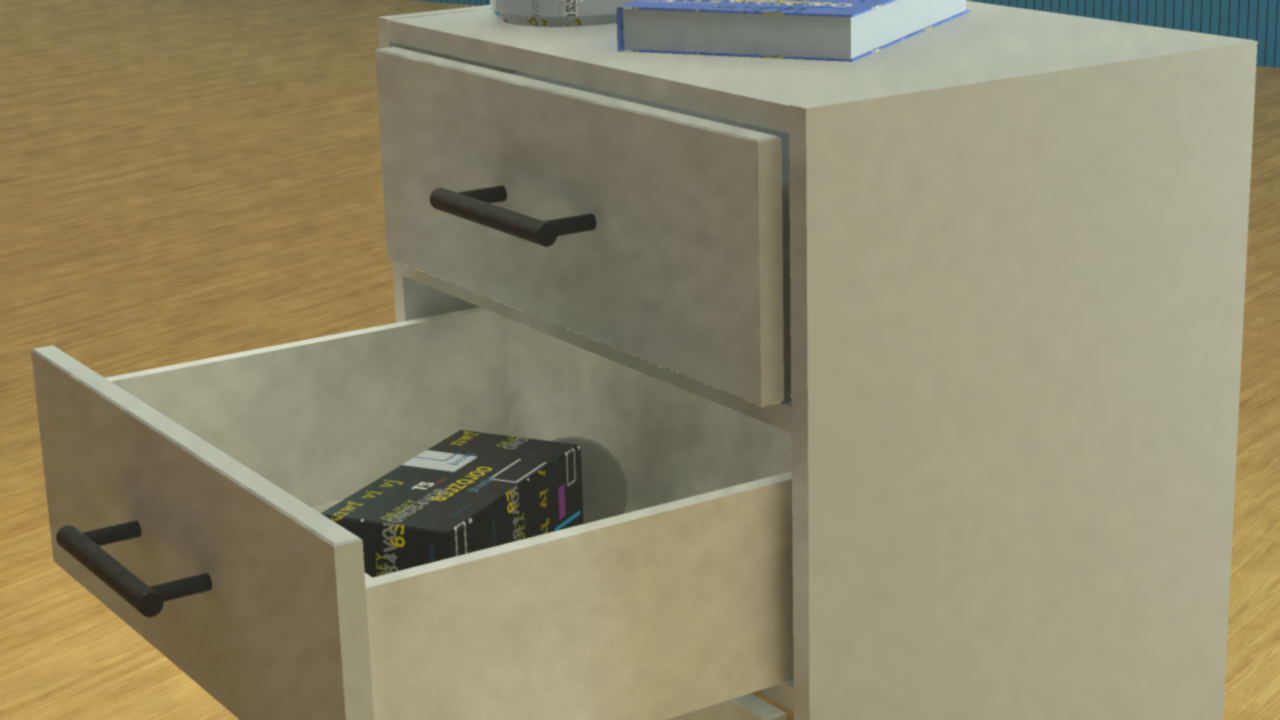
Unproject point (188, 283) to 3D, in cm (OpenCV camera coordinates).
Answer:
(-56.8, -9.6, 283.0)

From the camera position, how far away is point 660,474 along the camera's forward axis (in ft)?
3.785

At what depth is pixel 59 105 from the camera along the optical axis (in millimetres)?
4153

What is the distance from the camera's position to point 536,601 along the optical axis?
91.0 cm

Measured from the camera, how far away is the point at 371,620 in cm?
86.8

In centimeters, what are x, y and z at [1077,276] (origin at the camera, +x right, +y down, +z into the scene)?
(19.7, -3.8, 101.3)

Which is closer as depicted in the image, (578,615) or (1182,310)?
(578,615)

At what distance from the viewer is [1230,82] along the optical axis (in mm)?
1040

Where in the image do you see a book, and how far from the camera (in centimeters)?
(777, 26), 103.4 centimeters

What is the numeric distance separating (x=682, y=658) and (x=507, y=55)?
0.321m

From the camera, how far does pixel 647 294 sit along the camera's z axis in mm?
1009

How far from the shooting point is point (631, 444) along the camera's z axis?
1172 millimetres

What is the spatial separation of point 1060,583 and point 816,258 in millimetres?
229

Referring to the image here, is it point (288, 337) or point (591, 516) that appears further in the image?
point (288, 337)

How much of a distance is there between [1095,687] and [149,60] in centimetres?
386.9

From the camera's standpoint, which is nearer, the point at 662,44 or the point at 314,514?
the point at 314,514

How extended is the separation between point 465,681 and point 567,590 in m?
0.056

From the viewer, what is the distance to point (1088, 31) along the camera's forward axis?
109.1 cm
